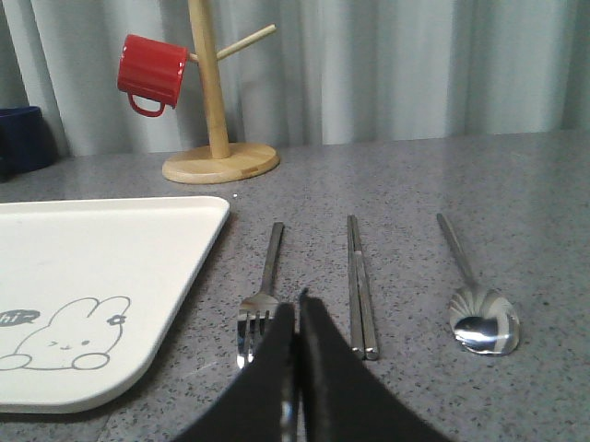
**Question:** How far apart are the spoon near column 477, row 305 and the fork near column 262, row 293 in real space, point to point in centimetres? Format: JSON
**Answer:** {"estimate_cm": 13.3}

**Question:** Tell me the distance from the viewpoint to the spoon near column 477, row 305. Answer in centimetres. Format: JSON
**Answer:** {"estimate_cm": 26.6}

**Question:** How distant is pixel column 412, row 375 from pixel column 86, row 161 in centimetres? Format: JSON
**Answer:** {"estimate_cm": 56.8}

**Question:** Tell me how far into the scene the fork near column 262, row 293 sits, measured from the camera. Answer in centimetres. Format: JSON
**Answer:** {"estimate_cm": 30.3}

